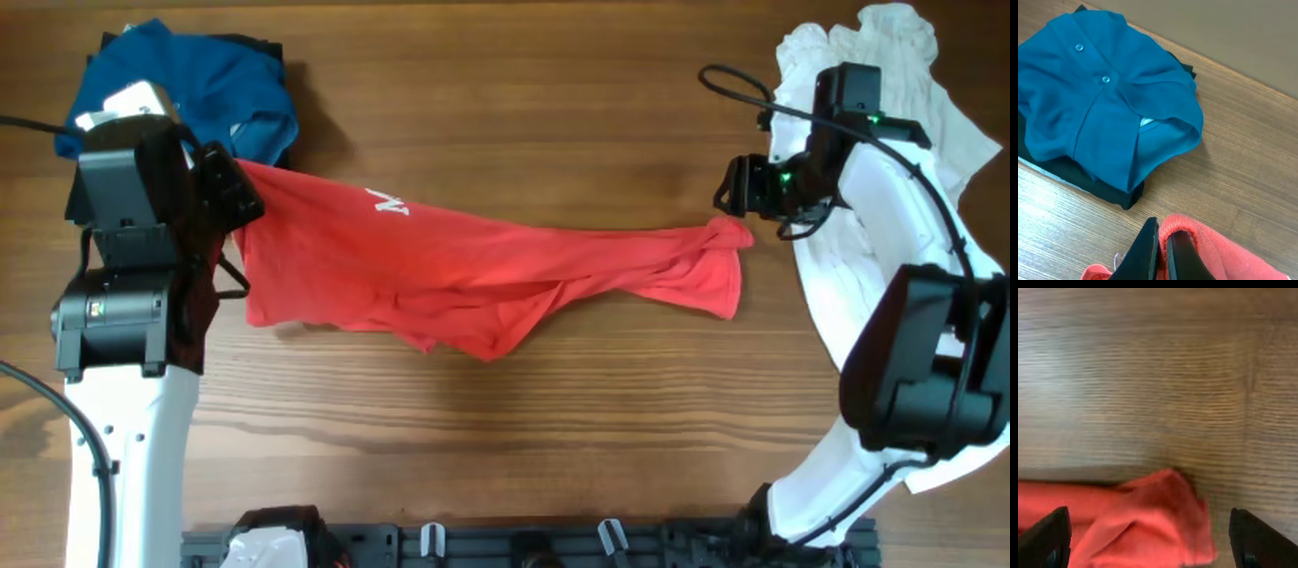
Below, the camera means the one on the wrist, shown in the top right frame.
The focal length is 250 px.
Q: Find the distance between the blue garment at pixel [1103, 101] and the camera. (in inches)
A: around 13.2 in
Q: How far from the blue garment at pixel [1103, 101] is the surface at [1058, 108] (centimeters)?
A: around 5.7 cm
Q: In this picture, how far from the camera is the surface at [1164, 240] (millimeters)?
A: around 79 mm
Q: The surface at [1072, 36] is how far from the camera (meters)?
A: around 0.361 m
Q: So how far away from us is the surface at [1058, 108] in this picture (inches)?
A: around 12.9 in
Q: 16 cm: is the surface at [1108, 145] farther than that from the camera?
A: yep
